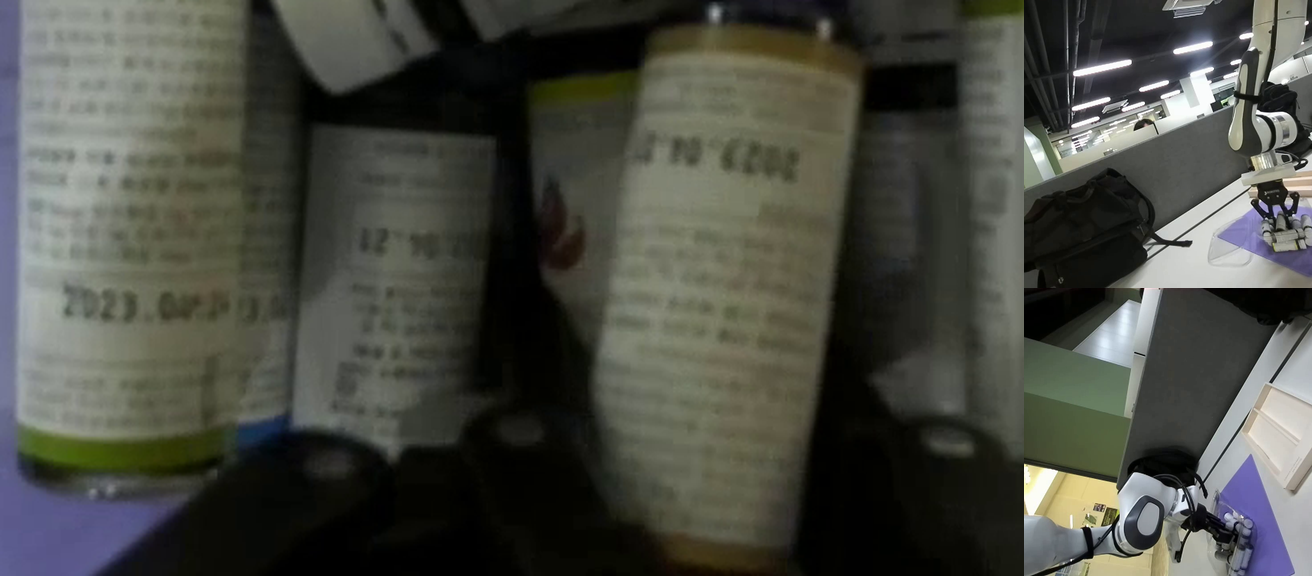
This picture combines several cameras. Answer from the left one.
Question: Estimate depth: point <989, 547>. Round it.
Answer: Around 11 centimetres.

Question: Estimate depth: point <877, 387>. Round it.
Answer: Around 16 centimetres.

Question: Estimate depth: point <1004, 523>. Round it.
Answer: Around 11 centimetres.

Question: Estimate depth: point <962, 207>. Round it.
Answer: Around 15 centimetres.

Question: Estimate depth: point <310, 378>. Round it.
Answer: Around 16 centimetres.

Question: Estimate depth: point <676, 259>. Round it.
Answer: Around 14 centimetres.

